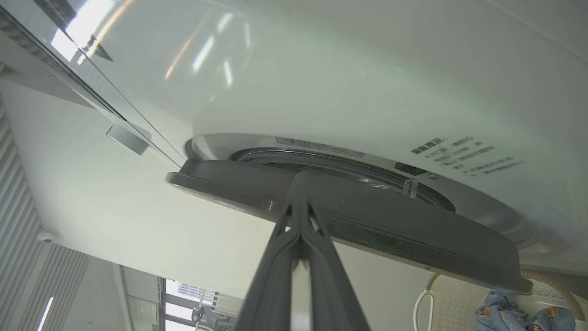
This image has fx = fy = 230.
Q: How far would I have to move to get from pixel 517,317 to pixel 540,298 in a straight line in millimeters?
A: 65
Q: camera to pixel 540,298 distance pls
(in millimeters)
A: 396
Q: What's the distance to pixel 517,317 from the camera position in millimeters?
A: 384
